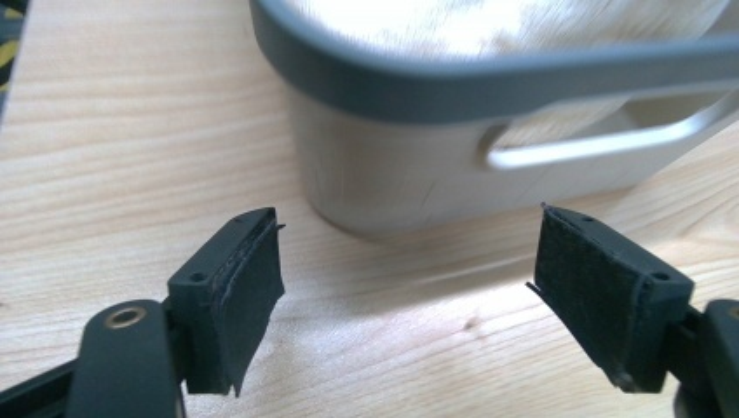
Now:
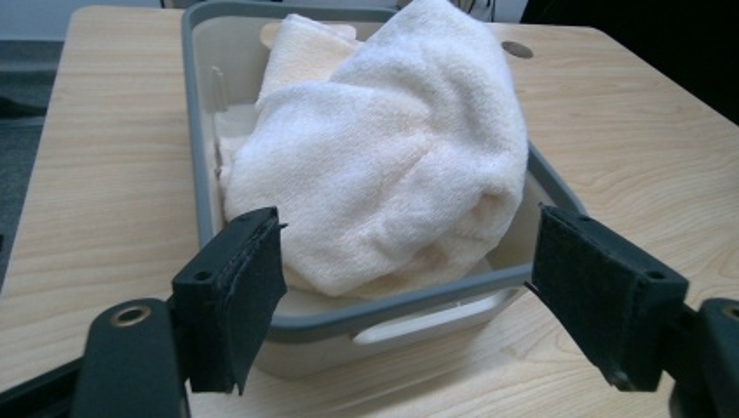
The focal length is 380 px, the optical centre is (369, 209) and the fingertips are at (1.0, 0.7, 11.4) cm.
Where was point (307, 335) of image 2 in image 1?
[428, 102]
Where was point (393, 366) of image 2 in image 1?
[506, 233]
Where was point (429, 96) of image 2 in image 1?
out of view
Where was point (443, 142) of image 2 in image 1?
out of view
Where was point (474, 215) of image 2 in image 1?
out of view
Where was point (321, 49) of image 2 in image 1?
out of view
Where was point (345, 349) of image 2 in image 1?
[466, 178]
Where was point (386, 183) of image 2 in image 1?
out of view
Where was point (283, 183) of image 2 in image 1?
out of view
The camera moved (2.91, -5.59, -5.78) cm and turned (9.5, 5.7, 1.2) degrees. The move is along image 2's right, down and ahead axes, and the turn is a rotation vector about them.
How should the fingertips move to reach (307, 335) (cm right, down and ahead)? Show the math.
Same point in image 1: (428, 102)
Lens distortion: small
With the camera's turn undone = (428, 102) rotated by (-9.5, -5.7, -1.2) degrees = (387, 168)
Shift in y = 168 - 335 = -167 px
Pixels from centre = 168 - 209 = -41 px
Depth = (focal length × move down - pixels from centre × move ahead) / shift = (380 × (-5.59) - (-41) × (-5.78)) / (-167) = (-2124.2 - 236.98) / (-167) = -2361.18 / (-167) = 14.1 cm
Right of the camera = (x - centre x) × depth / focal length = (307 - 369) × 14.1 / 380 = -2.3 cm
Down from the camera = (y - centre y) × depth / focal length = (335 - 209) × 14.1 / 380 = 4.7 cm
Offset = (right, down, depth) - fingertips = (-2.3, 4.7, 14.1) - (1.0, 0.7, 11.4) = (-3.3, 4.0, 2.7) cm
Is that point where the fingertips would close? no
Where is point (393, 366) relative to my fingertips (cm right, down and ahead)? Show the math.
Same point in image 1: (506, 233)
Lens distortion: small
With the camera's turn undone = (506, 233) rotated by (-9.5, -5.7, -1.2) degrees = (468, 293)
Shift in x = 468 - 393 = 75 px
Pixels from centre = 468 - 369 = 99 px
Depth = (focal length × move right - pixels from centre × move ahead) / shift = (380 × 2.91 - 99 × (-5.78)) / 75 = (1105.8 - (-572.22)) / 75 = 1678.02 / 75 = 22.4 cm
Right of the camera = (x - centre x) × depth / focal length = (393 - 369) × 22.4 / 380 = 1.4 cm
Down from the camera = (y - centre y) × depth / focal length = (366 - 209) × 22.4 / 380 = 9.3 cm
Offset = (right, down, depth) - fingertips = (1.4, 9.3, 22.4) - (1.0, 0.7, 11.4) = (0.4, 8.6, 11.0) cm
Is that point where the fingertips would close? no
